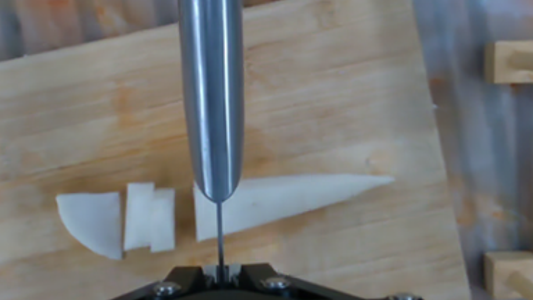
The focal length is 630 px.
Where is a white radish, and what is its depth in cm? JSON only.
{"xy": [88, 210], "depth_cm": 31.6}
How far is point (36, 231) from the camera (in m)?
0.323
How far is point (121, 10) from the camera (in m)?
0.331
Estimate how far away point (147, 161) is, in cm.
32.1
